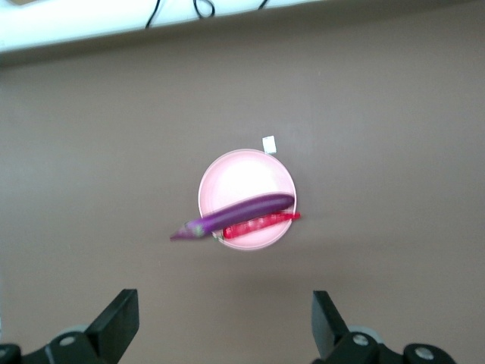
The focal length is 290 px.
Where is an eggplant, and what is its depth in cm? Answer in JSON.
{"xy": [253, 208], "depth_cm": 56.6}
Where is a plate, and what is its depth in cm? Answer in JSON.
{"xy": [241, 174], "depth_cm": 60.7}
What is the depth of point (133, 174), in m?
0.650
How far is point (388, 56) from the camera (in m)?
0.567
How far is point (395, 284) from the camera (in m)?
0.567
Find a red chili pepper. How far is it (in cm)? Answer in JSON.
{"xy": [245, 227], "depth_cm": 58.9}
